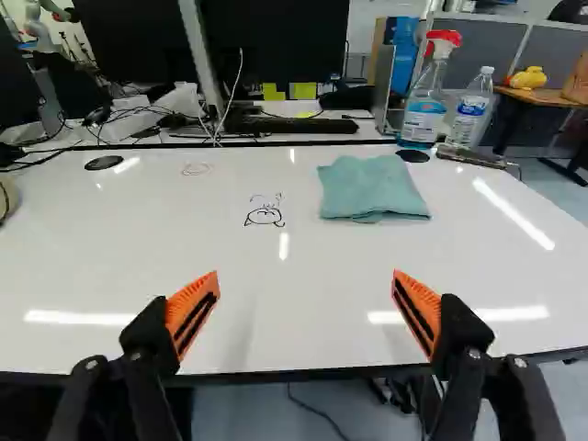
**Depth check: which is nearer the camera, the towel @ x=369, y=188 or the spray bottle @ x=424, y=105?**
towel

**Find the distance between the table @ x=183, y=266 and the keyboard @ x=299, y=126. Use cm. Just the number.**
59.8

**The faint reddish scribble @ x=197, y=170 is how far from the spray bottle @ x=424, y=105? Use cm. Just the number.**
60.7

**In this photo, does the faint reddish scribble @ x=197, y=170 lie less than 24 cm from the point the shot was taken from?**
No

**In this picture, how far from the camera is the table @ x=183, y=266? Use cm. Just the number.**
30.0

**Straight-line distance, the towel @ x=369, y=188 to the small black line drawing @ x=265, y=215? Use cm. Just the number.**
20.4

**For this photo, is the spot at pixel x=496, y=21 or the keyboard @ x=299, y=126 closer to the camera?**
keyboard @ x=299, y=126

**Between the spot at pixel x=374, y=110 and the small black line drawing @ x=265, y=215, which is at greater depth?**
spot at pixel x=374, y=110

